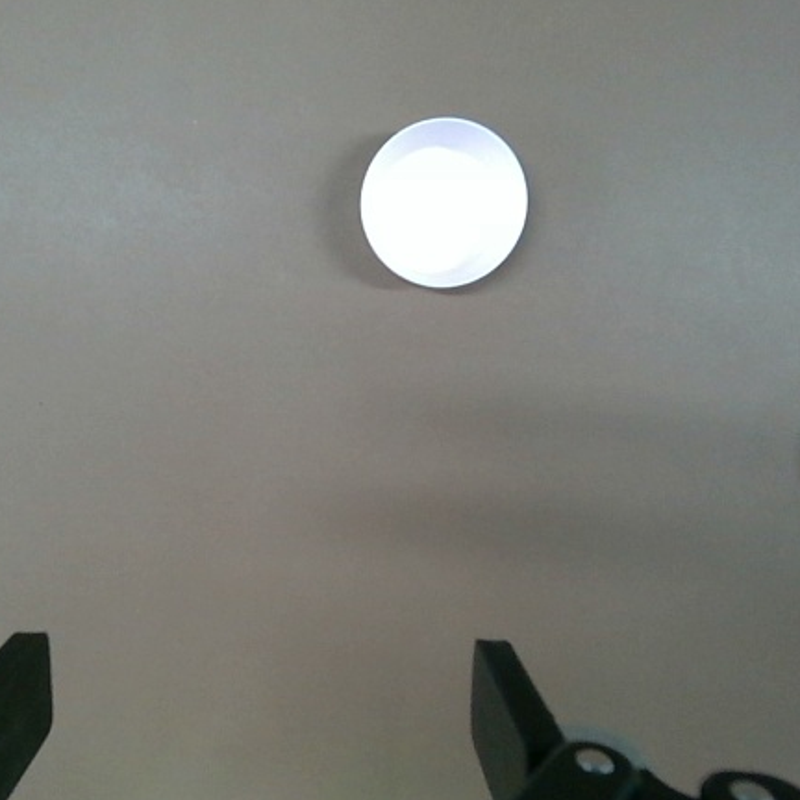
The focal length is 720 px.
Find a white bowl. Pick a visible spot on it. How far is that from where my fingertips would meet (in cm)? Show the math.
Where the fingertips would meet: pixel (262, 681), depth ~ 16.4 cm
White bowl: pixel (443, 199), depth ~ 55.1 cm
Forward = object depth - fingertip depth = 55.1 - 16.4 = 38.7 cm
Right of the fingertips ~ 11.5 cm
Down from the fingertips ~ -22.4 cm
Straight-line distance = sqrt(forward**2 + right**2 + down**2) = sqrt(38.7**2 + 11.5**2 + (-22.4)**2) = 46.2 cm
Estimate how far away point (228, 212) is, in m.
0.566
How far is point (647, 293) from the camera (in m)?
0.565
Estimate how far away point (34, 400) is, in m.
0.592
